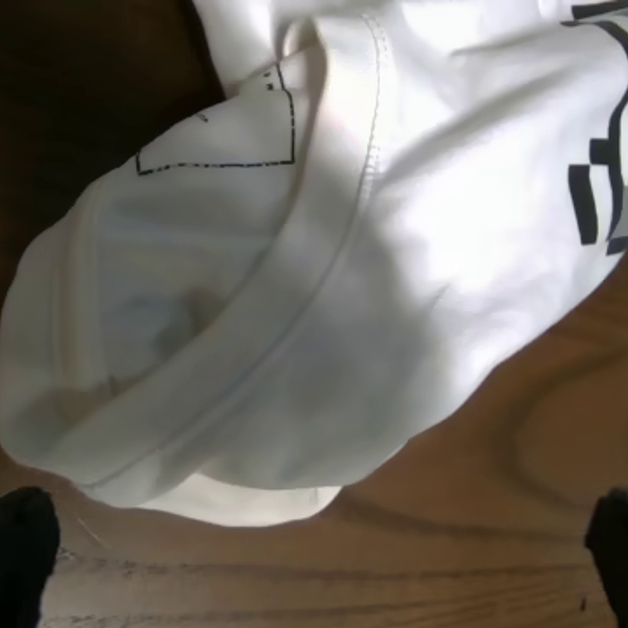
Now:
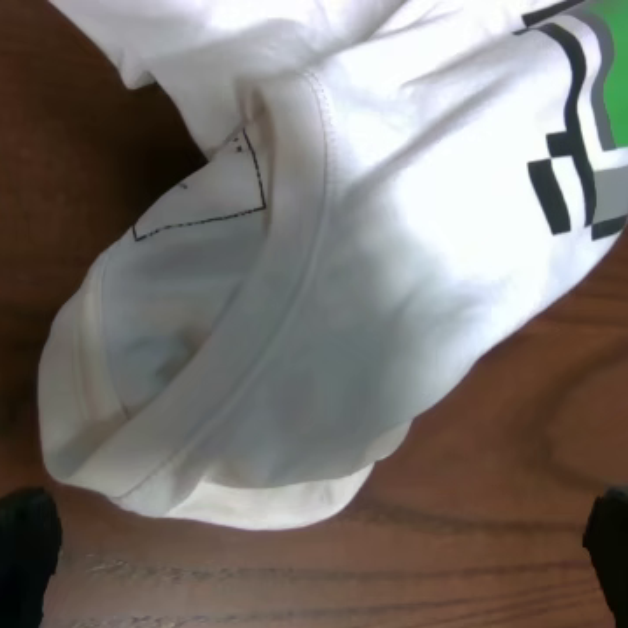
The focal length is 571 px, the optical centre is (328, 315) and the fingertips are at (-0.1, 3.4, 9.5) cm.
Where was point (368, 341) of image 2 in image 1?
[394, 336]
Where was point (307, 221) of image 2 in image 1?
[346, 186]
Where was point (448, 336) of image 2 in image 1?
[477, 339]
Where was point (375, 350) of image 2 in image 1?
[400, 347]
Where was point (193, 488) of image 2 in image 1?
[180, 481]
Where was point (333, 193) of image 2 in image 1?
[376, 160]
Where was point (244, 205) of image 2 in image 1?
[269, 155]
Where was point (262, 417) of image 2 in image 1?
[275, 411]
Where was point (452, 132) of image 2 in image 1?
[508, 117]
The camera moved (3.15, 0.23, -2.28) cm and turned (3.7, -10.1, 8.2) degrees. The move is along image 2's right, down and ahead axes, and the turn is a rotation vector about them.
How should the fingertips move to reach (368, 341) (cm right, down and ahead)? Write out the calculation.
In image 1: (394, 336)
Lens distortion: small
With the camera's turn undone = (394, 336) rotated by (-3.7, 10.1, -8.2) degrees = (505, 357)
Parallax in x = 505 - 368 = 137 px
Pixels from centre = 505 - 328 = 177 px
Depth = (focal length * move right - pixels from centre * move ahead) / parallax = (571 * 3.15 - 177 * (-2.28)) / 137 = (1798.65 - (-403.56)) / 137 = 2202.21 / 137 = 16.1 cm
Right of the camera = (x - centre x) * depth / focal length = (368 - 328) * 16.1 / 571 = 1.1 cm
Down from the camera = (y - centre y) * depth / focal length = (341 - 315) * 16.1 / 571 = 0.7 cm
Offset = (right, down, depth) - fingertips = (1.1, 0.7, 16.1) - (-0.1, 3.4, 9.5) = (1.2, -2.7, 6.6) cm
Between the fingers? no
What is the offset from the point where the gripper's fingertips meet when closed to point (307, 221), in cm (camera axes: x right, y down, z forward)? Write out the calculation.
In image 1: (346, 186)
Lens distortion: small
With the camera's turn undone = (346, 186) rotated by (-3.7, 10.1, -8.2) degrees = (431, 214)
Parallax in x = 431 - 307 = 124 px
Pixels from centre = 431 - 328 = 103 px
Depth = (focal length * move right - pixels from centre * move ahead) / parallax = (571 * 3.15 - 103 * (-2.28)) / 124 = (1798.65 - (-234.84)) / 124 = 2033.49 / 124 = 16.4 cm
Right of the camera = (x - centre x) * depth / focal length = (307 - 328) * 16.4 / 571 = -0.6 cm
Down from the camera = (y - centre y) * depth / focal length = (221 - 315) * 16.4 / 571 = -2.7 cm
Offset = (right, down, depth) - fingertips = (-0.6, -2.7, 16.4) - (-0.1, 3.4, 9.5) = (-0.5, -6.1, 6.9) cm
Between the fingers? no
